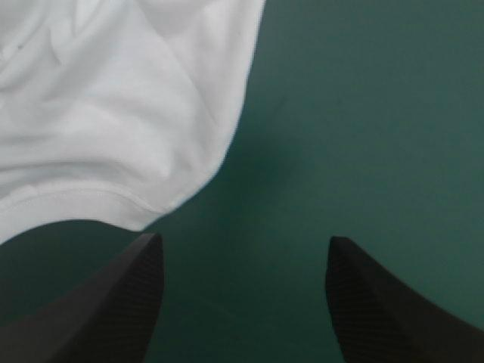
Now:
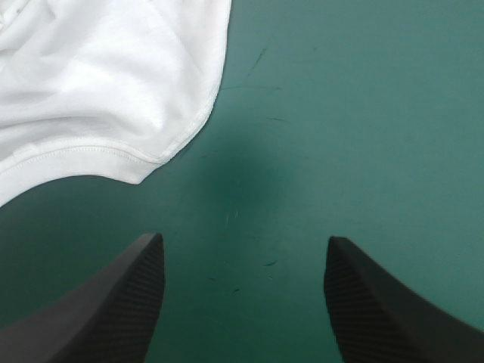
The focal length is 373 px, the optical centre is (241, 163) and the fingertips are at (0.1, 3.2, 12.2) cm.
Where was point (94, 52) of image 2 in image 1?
[100, 94]
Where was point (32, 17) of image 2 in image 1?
[34, 57]
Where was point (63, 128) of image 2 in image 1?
[64, 171]
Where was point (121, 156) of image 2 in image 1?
[124, 203]
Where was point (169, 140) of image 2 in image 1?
[176, 190]
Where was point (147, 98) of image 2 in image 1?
[155, 144]
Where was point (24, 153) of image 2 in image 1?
[22, 194]
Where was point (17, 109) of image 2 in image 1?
[17, 152]
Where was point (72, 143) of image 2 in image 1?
[72, 186]
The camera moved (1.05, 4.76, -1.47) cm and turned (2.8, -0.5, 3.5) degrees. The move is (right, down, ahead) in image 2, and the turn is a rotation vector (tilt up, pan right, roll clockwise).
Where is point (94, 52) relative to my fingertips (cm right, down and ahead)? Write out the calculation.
Match in image 1: (100, 94)
Lens distortion: small
Corrected for the turn = (100, 94) rotated by (-2.8, 0.5, -3.5) degrees = (101, 121)
Disparity in y = 121 - 52 = 69 px
Pixels from centre = 121 - 163 = -42 px
Depth = (focal length * move down - pixels from centre * move ahead) / disparity = (373 * 4.76 - (-42) * (-1.47)) / 69 = (1775.48 - 61.74) / 69 = 1713.74 / 69 = 24.8 cm
Right of the camera = (x - centre x) * depth / focal length = (94 - 241) * 24.8 / 373 = -9.8 cm
Down from the camera = (y - centre y) * depth / focal length = (52 - 163) * 24.8 / 373 = -7.4 cm
Offset = (right, down, depth) - fingertips = (-9.8, -7.4, 24.8) - (0.1, 3.2, 12.2) = (-9.9, -10.6, 12.6) cm
Would the fingertips close on that exact spot? no
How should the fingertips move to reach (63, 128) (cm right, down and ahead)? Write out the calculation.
Match in image 1: (64, 171)
Lens distortion: small
Corrected for the turn = (64, 171) rotated by (-2.8, 0.5, -3.5) degrees = (69, 200)
Disparity in y = 200 - 128 = 72 px
Pixels from centre = 200 - 163 = 37 px
Depth = (focal length * move down - pixels from centre * move ahead) / disparity = (373 * 4.76 - 37 * (-1.47)) / 72 = (1775.48 - (-54.39)) / 72 = 1829.87 / 72 = 25.4 cm
Right of the camera = (x - centre x) * depth / focal length = (63 - 241) * 25.4 / 373 = -12.1 cm
Down from the camera = (y - centre y) * depth / focal length = (128 - 163) * 25.4 / 373 = -2.4 cm
Offset = (right, down, depth) - fingertips = (-12.1, -2.4, 25.4) - (0.1, 3.2, 12.2) = (-12.2, -5.6, 13.2) cm
Would the fingertips close on that exact spot? no
